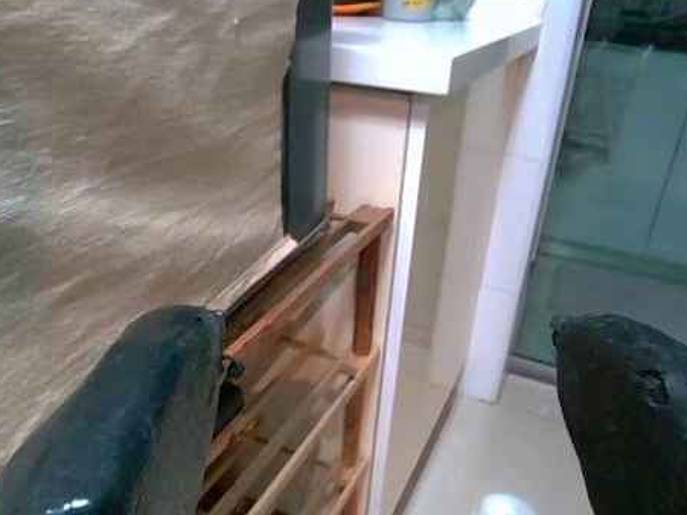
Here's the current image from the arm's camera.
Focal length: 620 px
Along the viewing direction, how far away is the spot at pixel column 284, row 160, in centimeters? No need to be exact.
approximately 45 centimeters
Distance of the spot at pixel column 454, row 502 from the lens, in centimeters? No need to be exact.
approximately 102 centimeters
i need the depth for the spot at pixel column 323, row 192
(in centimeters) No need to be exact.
approximately 55 centimeters
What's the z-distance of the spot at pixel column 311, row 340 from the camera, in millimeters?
approximately 742 millimeters
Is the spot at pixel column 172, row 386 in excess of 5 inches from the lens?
no
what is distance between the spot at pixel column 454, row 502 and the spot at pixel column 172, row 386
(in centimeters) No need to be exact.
approximately 105 centimeters
